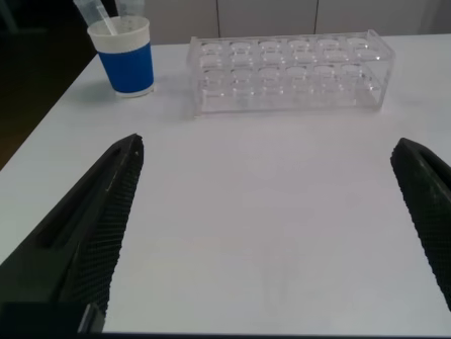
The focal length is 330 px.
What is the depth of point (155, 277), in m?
0.251
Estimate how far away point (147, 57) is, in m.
0.435
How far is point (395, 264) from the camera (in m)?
0.251
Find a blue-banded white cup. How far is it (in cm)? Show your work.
Position in the image: (124, 48)
Endpoints: (117, 17), (124, 96)
Apparent size = sqrt((124 - 117)^2 + (96 - 17)^2) = 79 px
Physical size ≈ 10.6 cm
Distance = focal length * physical size / apparent size = 330 * 10.6 / 79 = 44.3 cm
